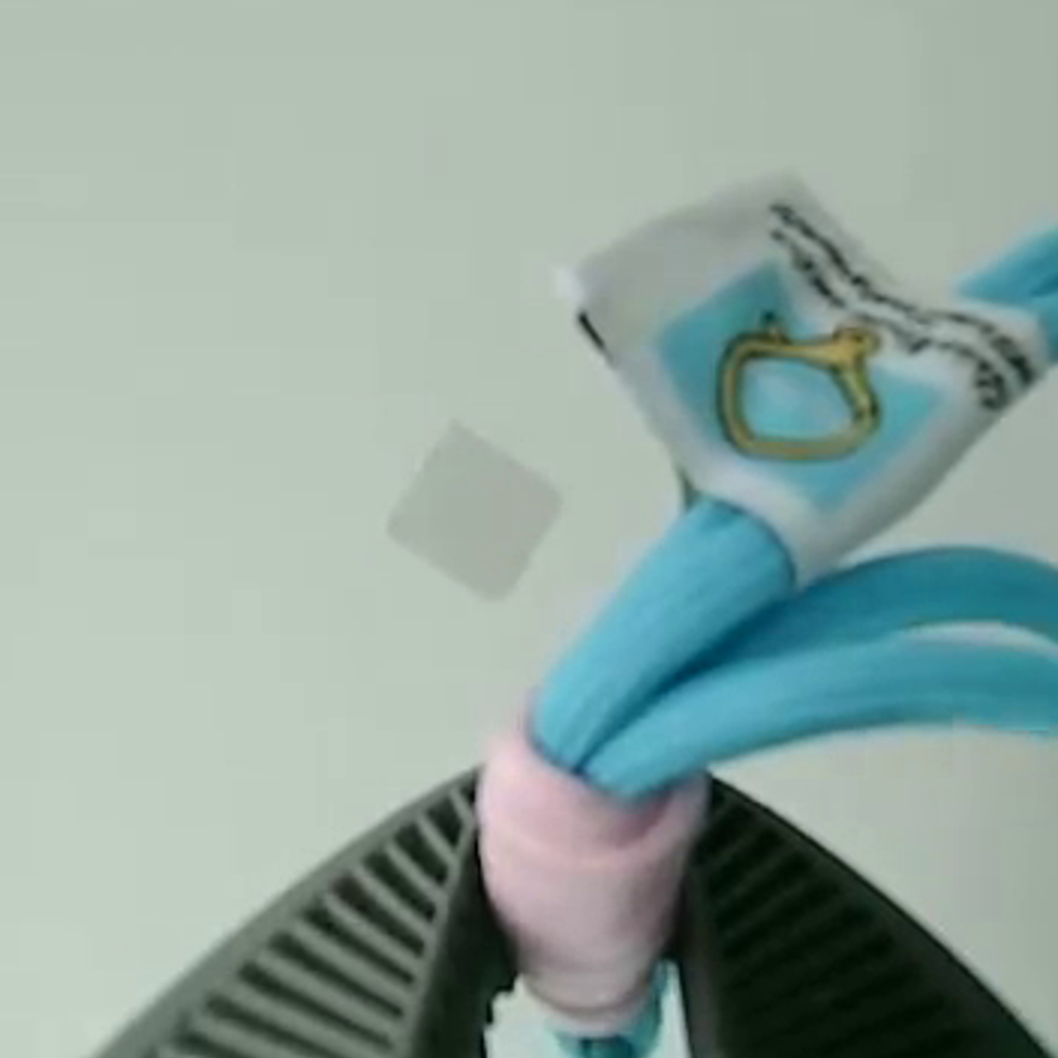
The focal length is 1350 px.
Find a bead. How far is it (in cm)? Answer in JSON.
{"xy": [581, 870], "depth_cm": 10.4}
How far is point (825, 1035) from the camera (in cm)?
9.2
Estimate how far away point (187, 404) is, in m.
0.561
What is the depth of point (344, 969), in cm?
9.7
